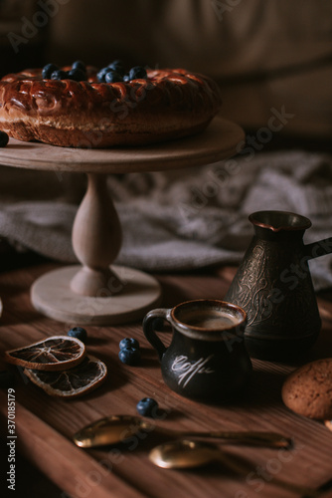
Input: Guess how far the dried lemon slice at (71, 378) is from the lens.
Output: 24.7 in
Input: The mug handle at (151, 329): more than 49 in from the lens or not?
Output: no
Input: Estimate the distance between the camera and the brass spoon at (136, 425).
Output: 22.7 in
